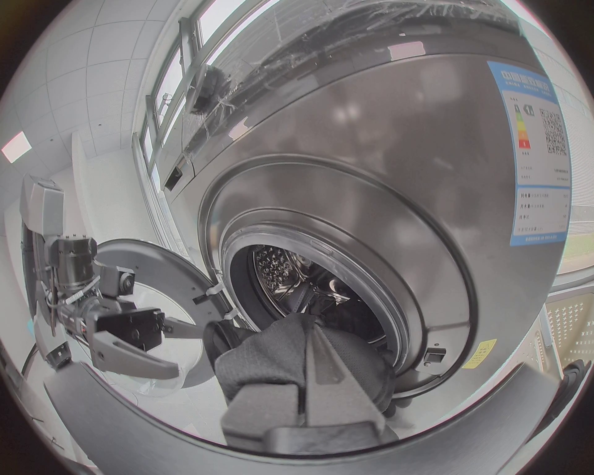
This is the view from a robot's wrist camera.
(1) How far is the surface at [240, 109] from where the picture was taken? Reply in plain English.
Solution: The camera sees the surface at [240, 109] at a depth of 4.5 inches.
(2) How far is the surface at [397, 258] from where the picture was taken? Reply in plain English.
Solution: The camera sees the surface at [397, 258] at a depth of 4.4 inches.
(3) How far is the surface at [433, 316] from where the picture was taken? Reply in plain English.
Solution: The camera sees the surface at [433, 316] at a depth of 4.2 inches.
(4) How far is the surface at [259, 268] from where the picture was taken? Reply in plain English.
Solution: The camera sees the surface at [259, 268] at a depth of 15.0 inches.
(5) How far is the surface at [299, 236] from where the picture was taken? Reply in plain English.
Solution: The camera sees the surface at [299, 236] at a depth of 6.0 inches.
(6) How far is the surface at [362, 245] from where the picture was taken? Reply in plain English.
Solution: The camera sees the surface at [362, 245] at a depth of 4.9 inches.
